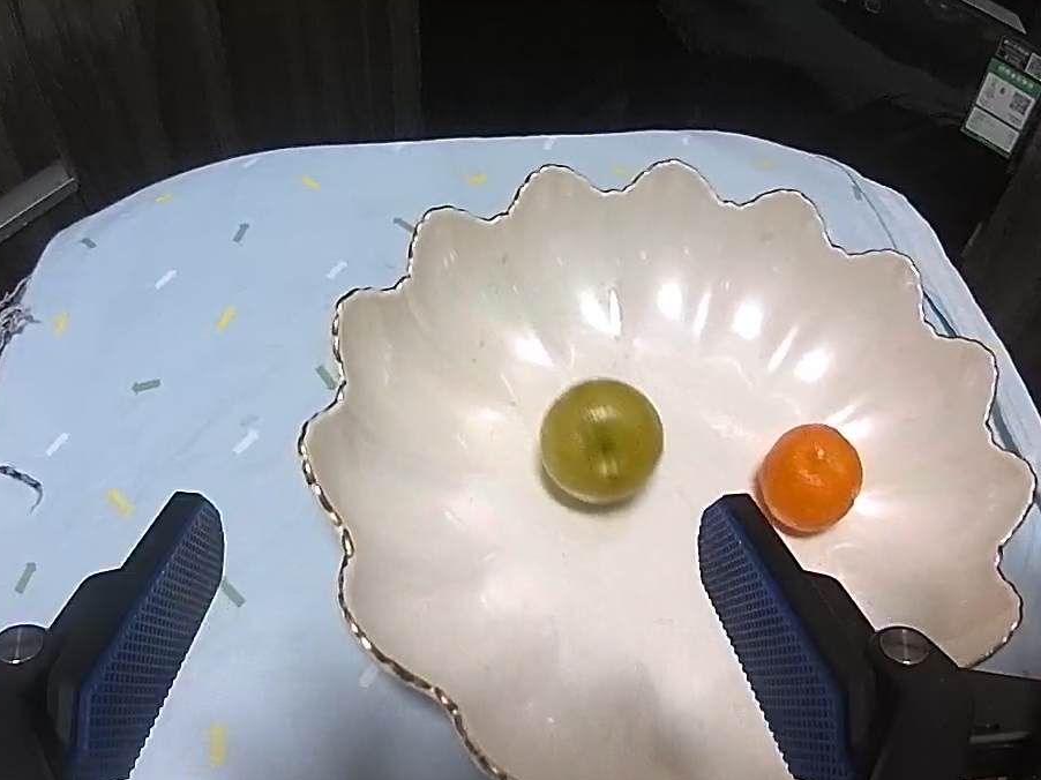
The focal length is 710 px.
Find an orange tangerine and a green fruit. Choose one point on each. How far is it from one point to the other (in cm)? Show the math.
Orange tangerine: pixel (811, 478), depth ≈ 24.8 cm
Green fruit: pixel (601, 443), depth ≈ 25.6 cm
Gap across the image ≈ 8.7 cm
Depth gap = 25.6 - 24.8 = 0.8 cm
Straight-line distance = sqrt(gap across the image^2 + depth gap^2) = sqrt(8.7^2 + 0.8^2) = 8.7 cm
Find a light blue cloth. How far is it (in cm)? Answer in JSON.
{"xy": [167, 360], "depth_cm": 33.0}
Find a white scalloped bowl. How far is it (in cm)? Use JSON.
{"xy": [469, 568], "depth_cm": 25.6}
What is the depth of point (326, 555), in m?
0.269
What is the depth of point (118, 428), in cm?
30.2
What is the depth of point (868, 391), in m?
0.289
